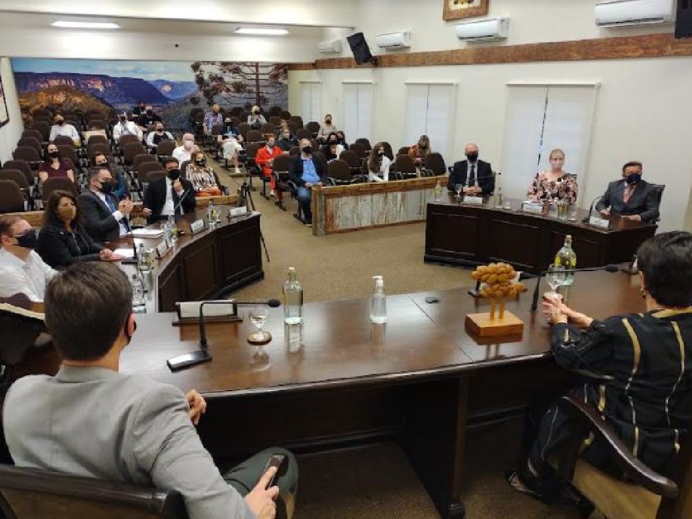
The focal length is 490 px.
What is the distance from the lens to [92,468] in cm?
103

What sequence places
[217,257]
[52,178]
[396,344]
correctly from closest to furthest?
[396,344] → [217,257] → [52,178]

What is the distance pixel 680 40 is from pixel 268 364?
5182 millimetres

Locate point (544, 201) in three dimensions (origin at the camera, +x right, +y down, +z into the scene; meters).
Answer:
(2.13, -0.63, 5.25)

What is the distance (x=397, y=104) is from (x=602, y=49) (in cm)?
461

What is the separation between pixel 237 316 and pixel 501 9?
652cm

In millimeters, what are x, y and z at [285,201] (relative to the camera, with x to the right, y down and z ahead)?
(-1075, -1032, 8654)

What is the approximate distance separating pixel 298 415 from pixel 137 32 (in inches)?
421

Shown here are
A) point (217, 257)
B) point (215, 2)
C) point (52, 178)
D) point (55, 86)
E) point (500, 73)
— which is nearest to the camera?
point (217, 257)

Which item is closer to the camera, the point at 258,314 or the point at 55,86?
the point at 258,314

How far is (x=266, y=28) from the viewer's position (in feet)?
35.8

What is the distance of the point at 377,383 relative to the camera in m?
1.86

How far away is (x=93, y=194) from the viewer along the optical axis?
13.1 feet

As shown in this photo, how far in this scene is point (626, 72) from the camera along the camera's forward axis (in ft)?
17.6

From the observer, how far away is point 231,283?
489 centimetres

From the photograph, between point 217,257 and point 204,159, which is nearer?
point 217,257

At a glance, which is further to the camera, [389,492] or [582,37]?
[582,37]

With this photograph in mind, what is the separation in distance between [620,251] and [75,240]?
4.45 m

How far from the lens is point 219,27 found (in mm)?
10847

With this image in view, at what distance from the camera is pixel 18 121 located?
11.7 m

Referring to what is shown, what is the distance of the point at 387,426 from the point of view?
2.56 m

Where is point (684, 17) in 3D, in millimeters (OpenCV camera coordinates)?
(3048, -2173, 4404)

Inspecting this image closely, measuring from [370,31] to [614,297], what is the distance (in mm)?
8980
